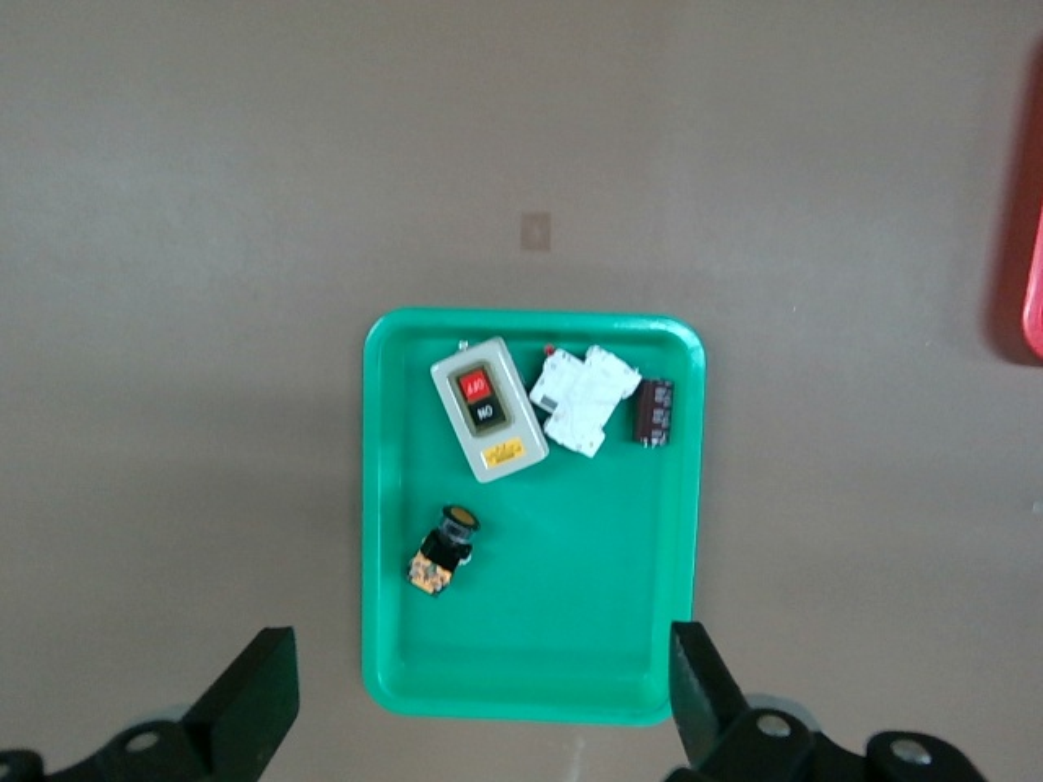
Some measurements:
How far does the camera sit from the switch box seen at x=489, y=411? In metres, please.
0.46
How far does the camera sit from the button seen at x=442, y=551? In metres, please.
0.50
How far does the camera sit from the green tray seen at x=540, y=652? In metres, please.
0.53
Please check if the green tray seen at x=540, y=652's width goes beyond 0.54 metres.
No
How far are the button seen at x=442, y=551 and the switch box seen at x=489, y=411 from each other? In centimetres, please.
12
